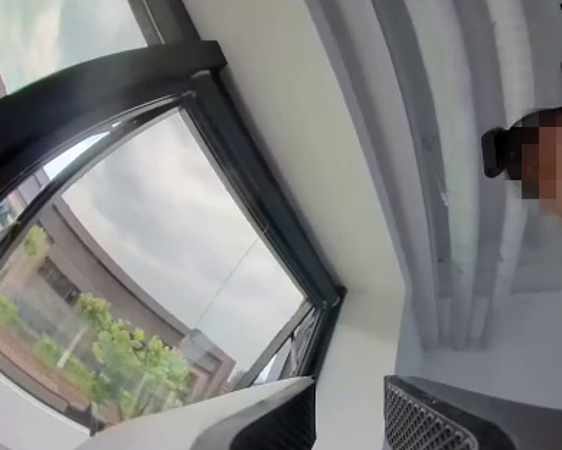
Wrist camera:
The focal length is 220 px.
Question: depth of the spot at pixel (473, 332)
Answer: 0.899 metres

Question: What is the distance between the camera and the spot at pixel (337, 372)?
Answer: 0.571 metres

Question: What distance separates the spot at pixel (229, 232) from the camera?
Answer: 0.683 metres

